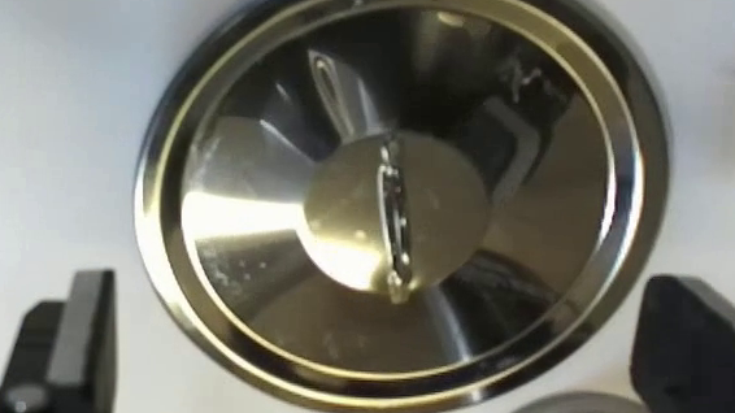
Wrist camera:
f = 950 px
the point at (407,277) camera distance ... 20.2 cm
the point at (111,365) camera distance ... 13.4 cm
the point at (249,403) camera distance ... 21.6 cm
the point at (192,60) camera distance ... 17.2 cm
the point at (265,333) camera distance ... 20.5 cm
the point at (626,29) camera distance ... 18.1 cm
